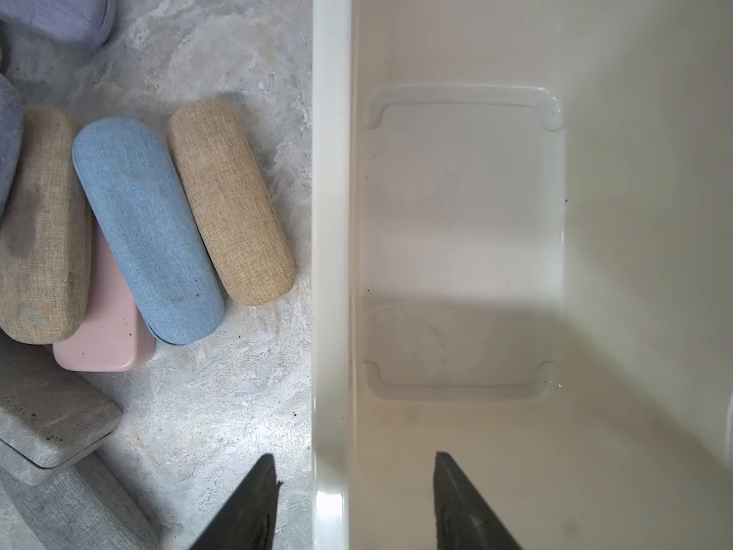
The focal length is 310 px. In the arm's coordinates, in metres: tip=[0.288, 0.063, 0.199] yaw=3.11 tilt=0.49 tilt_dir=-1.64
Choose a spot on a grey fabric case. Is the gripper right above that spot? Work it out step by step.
Grey fabric case: pixel (32, 415)
Going straight down, the gripper lands at: (351, 457)
Gap right in the image ≈ -0.227 m
Gap up in the image ≈ -0.030 m (as if seen from straight overhead; perspective puts the point's pixel above the landing spot)
Image right, in the arm's axes = (cos(yaw), sin(yaw)) = (cos(3.11), sin(3.11)) = (-1.000, 0.032)
Image up, in the arm's axes = (-sin(yaw), cos(yaw)) = (-0.032, -1.000)
Move = gap right · image right + gap up · image up = -0.227 · (-1.000, 0.032) + (-0.030) · (-0.032, -1.000) = (0.228, 0.023) m
New position = tip + move = (0.288, 0.063) + (0.228, 0.023) = (0.516, 0.086) m
Length of the move = √(0.228² + 0.023²) = 0.229 m
Lined up (within 0.02 m)? 0.229 ≥ 0.02, so no
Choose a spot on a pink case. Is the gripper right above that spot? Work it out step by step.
Pink case: pixel (112, 342)
Going straight down, the gripper lands at: (351, 457)
Gap right in the image ≈ -0.193 m
Gap up in the image ≈ 0.015 m
Image right, in the arm's axes = (cos(yaw), sin(yaw)) = (cos(3.11), sin(3.11)) = (-1.000, 0.032)
Image up, in the arm's axes = (-sin(yaw), cos(yaw)) = (-0.032, -1.000)
Move = gap right · image right + gap up · image up = -0.193 · (-1.000, 0.032) + 0.015 · (-0.032, -1.000) = (0.193, -0.021) m
New position = tip + move = (0.288, 0.063) + (0.193, -0.021) = (0.481, 0.042) m
Length of the move = √(0.193² + (-0.021)²) = 0.194 m
Lined up (within 0.02 m)? 0.194 ≥ 0.02, so no
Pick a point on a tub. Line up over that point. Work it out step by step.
Tub: pixel (558, 302)
Going straight down, the gripper lands at: (351, 457)
Gap right in the image ≈ 0.193 m
Gap up in the image ≈ 0.046 m
Image right, in the arm's axes = (cos(yaw), sin(yaw)) = (cos(3.11), sin(3.11)) = (-1.000, 0.032)
Image up, in the arm's axes = (-sin(yaw), cos(yaw)) = (-0.032, -1.000)
Move = gap right · image right + gap up · image up = 0.193 · (-1.000, 0.032) + 0.046 · (-0.032, -1.000) = (-0.194, -0.040) m
New position = tip + move = (0.288, 0.063) + (-0.194, -0.040) = (0.094, 0.023) m
Length of the move = √((-0.194)² + (-0.040)²) = 0.198 m
Lined up to begin with (within 0.02 m)? 0.198 ≥ 0.02, so no
